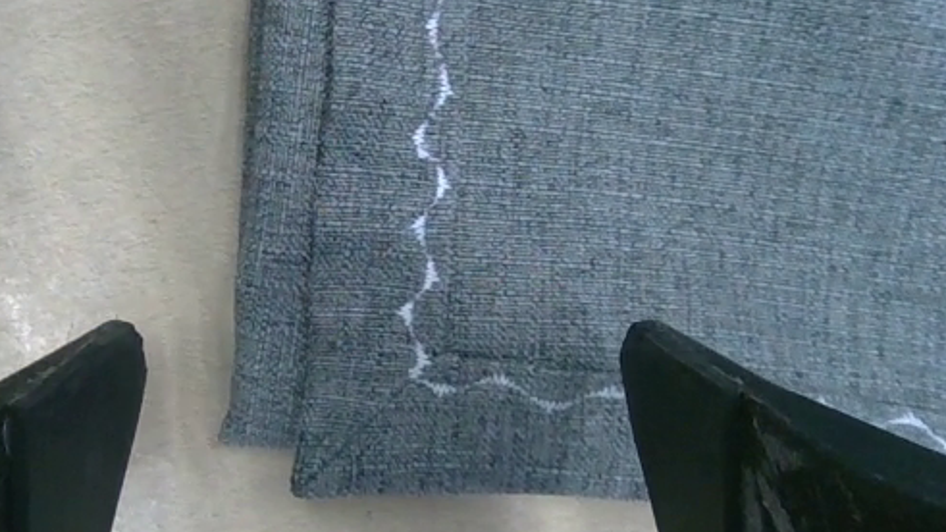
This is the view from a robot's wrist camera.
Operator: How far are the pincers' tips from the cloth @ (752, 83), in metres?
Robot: 0.095 metres
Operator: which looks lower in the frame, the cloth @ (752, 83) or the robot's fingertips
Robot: the robot's fingertips
